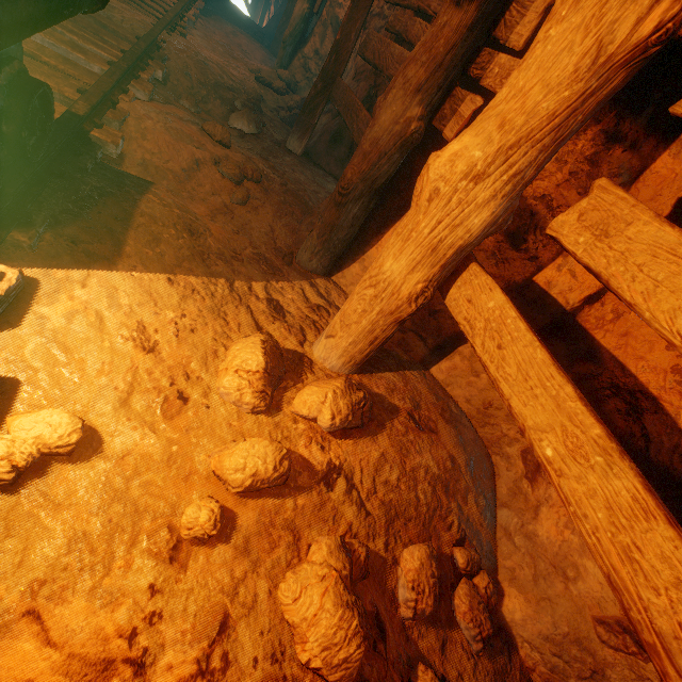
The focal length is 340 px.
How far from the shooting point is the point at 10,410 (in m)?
1.25

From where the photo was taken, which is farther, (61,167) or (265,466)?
(61,167)

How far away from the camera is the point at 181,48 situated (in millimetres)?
4266

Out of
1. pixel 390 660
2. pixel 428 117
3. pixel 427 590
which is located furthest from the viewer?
pixel 428 117

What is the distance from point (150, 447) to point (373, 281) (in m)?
1.28

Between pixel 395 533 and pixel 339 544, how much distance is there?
15.5 inches

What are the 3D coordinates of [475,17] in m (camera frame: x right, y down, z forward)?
(0.73, -1.75, 1.85)

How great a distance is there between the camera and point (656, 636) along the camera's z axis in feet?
2.87

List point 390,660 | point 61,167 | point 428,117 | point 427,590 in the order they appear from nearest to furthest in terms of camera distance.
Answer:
point 390,660, point 427,590, point 61,167, point 428,117

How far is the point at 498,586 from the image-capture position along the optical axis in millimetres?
1801

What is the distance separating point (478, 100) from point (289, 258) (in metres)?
1.70

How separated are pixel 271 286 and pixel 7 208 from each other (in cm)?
139

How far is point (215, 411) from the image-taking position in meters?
1.62

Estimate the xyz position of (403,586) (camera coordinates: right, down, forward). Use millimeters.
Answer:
(277, 1090, 1514)

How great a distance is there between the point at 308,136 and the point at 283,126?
1114 millimetres

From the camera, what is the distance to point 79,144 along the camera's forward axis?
2.08 m

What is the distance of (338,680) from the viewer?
110cm

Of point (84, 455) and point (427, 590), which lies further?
point (427, 590)

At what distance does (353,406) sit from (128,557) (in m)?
1.06

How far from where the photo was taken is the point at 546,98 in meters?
1.23

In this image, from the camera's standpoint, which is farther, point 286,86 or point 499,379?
point 286,86

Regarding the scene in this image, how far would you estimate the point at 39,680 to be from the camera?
867 mm

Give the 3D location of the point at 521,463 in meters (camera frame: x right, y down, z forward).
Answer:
(1.10, 0.74, 2.08)
